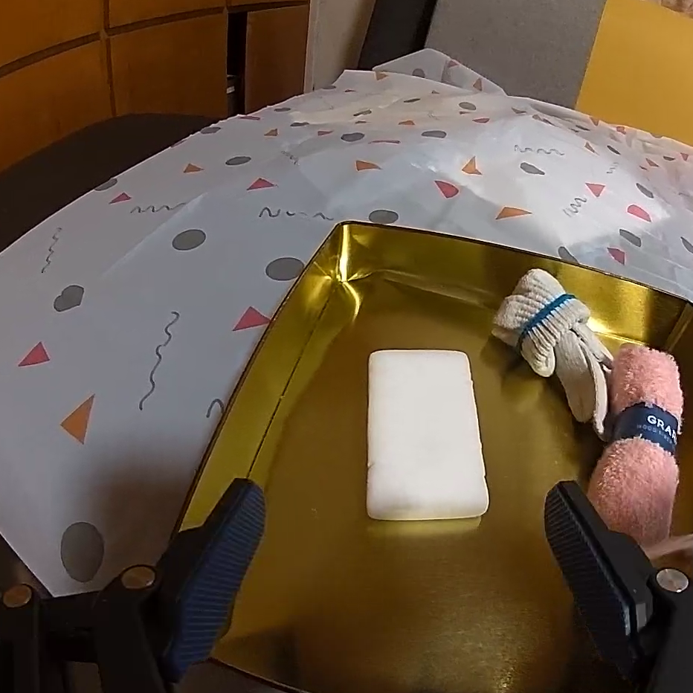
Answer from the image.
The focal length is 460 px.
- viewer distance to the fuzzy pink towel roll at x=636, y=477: 19 centimeters
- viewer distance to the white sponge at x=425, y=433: 23 centimeters
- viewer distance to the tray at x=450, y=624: 18 centimeters
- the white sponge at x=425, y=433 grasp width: 6 centimeters
